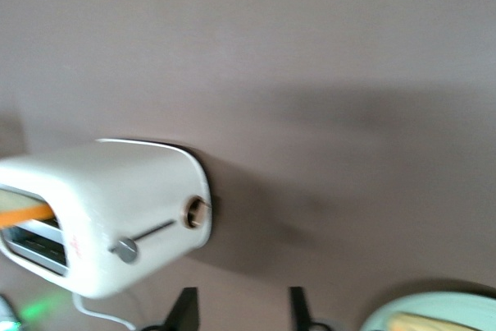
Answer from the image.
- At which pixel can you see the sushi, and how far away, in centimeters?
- This photo doesn't show any sushi.
- Where's the toaster at <105, 207> relative to the claw, left or right?
- Easy: left.
- Where in the image can you see the round dial?
- <196, 212>
